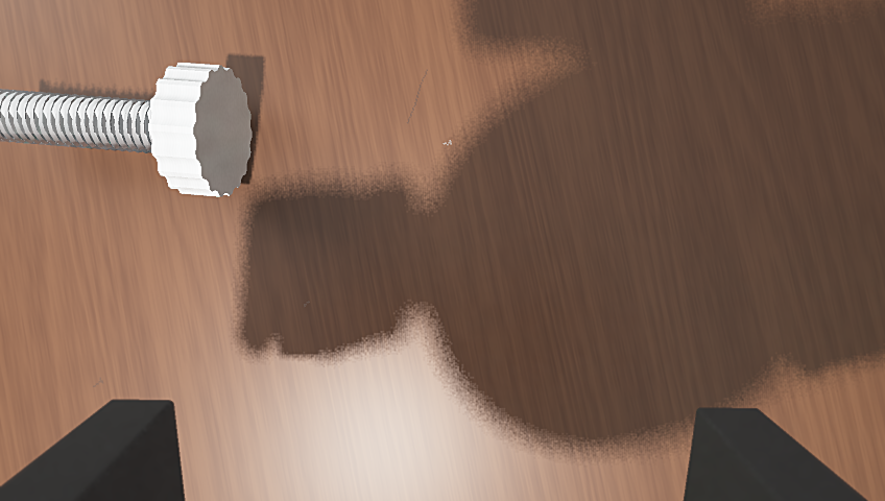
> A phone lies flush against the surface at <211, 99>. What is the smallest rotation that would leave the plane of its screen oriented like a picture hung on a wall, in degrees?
about 0 degrees
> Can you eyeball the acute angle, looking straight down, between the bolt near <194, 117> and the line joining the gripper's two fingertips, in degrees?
about 4 degrees
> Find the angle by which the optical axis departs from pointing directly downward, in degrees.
about 3 degrees
